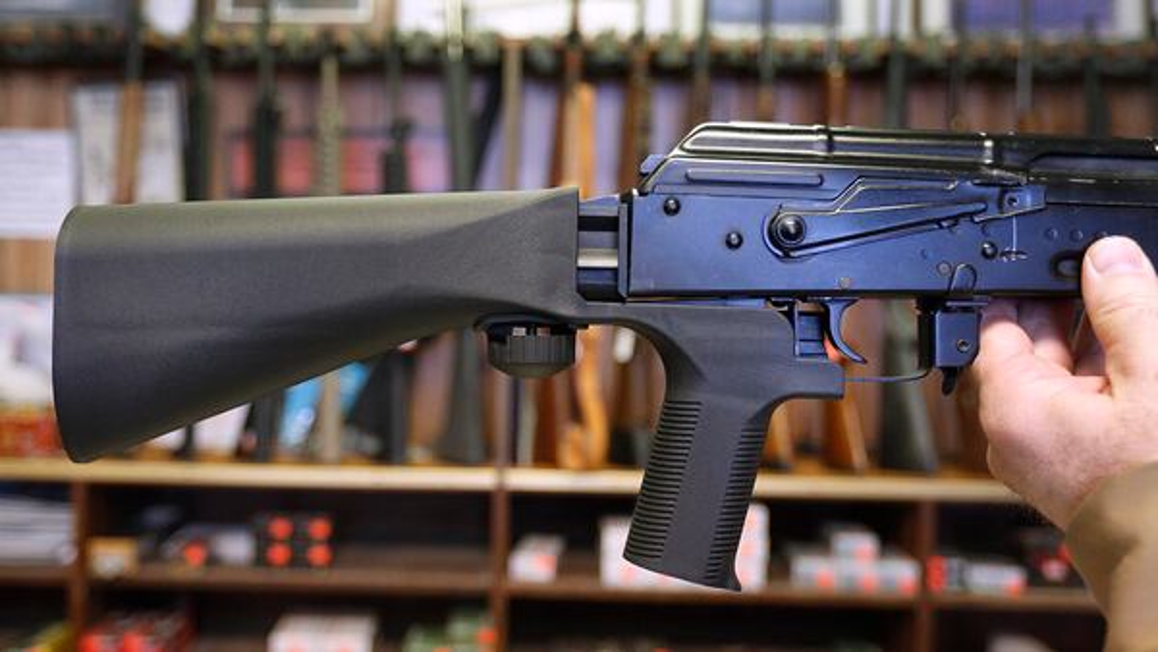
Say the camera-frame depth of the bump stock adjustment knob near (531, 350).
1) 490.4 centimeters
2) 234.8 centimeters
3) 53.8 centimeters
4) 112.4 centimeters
3
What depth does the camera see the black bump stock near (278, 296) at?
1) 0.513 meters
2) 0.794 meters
1
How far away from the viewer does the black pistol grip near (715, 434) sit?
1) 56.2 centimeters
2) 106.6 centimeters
1
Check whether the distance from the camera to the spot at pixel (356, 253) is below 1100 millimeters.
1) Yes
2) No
1
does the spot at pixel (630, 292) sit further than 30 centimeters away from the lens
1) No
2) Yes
2
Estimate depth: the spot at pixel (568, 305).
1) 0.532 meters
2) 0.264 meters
1
